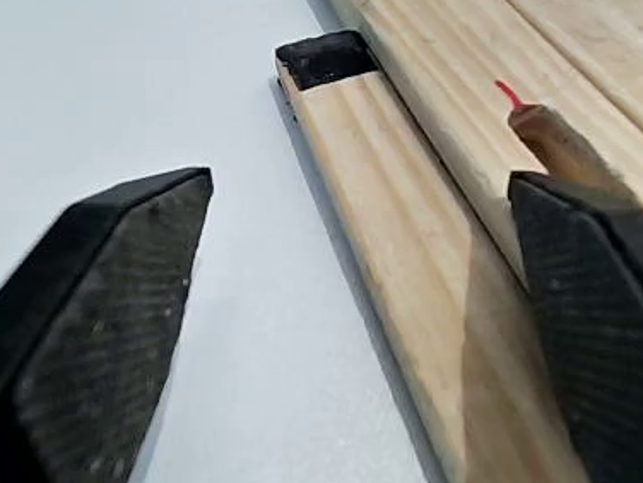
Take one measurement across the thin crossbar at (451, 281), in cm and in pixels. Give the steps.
Physical size ≈ 2.7 cm
Opposite edges: (377, 312), (502, 260)
Size in pixels = sqrt((502 - 377)^2 + (312 - 260)^2) = 135 px
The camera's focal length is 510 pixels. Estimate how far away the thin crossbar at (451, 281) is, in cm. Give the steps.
Depth = focal length * physical size / size in pixels = 510 * 2.7 / 135 = 10.2 cm
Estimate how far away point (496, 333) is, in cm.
9.3
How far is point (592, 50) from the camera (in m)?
0.128
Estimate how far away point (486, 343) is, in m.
0.091
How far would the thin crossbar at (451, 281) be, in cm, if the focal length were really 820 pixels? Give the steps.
Depth = focal length * physical size / size in pixels = 820 * 2.7 / 135 = 16.4 cm
